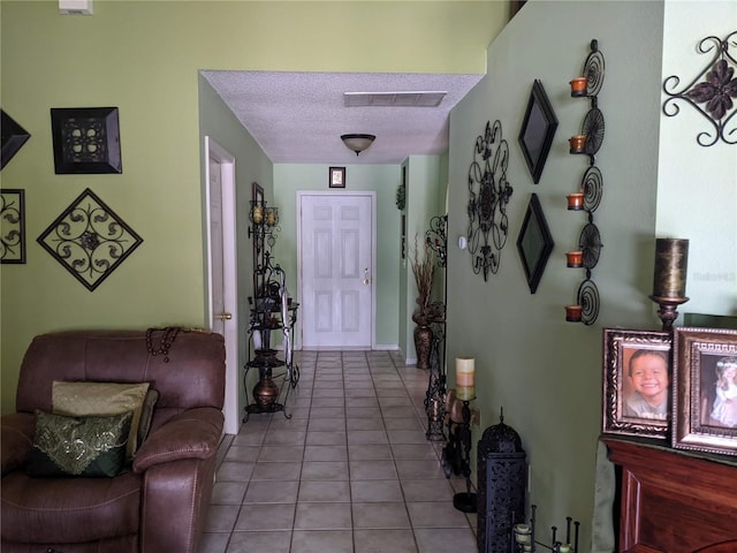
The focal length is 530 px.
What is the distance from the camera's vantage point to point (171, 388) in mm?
2545

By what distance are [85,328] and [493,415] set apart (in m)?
2.32

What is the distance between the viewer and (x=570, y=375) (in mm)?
1909

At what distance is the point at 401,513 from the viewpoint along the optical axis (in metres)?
2.85

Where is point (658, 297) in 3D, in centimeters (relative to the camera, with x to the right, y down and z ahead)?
(70, 5, 129)

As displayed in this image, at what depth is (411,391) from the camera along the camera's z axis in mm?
5113

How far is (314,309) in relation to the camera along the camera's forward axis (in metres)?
6.86

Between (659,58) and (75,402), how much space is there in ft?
8.38

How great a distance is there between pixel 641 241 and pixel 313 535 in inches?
81.3

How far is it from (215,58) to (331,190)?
383 cm

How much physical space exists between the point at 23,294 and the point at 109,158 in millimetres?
897

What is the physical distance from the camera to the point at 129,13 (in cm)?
287

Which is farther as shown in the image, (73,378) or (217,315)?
(217,315)

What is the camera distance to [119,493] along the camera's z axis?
2033mm

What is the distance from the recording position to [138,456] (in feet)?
6.81

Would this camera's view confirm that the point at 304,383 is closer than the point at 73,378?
No

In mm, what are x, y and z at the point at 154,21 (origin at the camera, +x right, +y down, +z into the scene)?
(-1162, -1388, 2887)

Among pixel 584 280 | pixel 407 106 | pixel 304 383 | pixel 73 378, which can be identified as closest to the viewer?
pixel 584 280

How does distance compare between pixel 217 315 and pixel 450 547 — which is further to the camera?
pixel 217 315

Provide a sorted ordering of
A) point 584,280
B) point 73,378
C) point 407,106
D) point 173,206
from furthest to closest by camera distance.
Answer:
1. point 407,106
2. point 173,206
3. point 73,378
4. point 584,280

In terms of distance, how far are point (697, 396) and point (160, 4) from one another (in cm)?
306

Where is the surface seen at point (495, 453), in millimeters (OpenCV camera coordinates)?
(549, 763, 2289)

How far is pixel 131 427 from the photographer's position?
231cm
